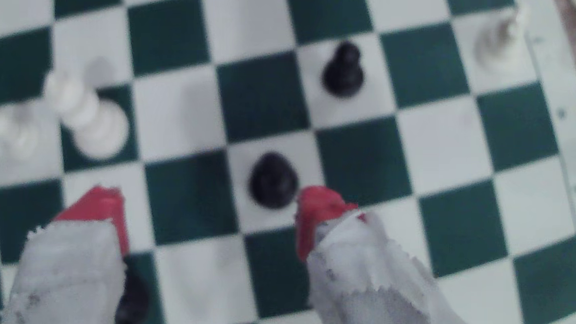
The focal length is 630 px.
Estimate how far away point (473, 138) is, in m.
0.255
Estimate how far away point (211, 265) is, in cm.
24.5
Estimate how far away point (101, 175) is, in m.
0.263
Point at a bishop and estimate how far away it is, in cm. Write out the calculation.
Position in the image: (272, 180)
Edges: (261, 206), (285, 157)
Apparent size = sqrt((285 - 261)**2 + (206 - 157)**2) = 55 px
Real size ~ 2.2 cm
Depth = focal length * real size / apparent size = 630 * 2.2 / 55 = 25.2 cm
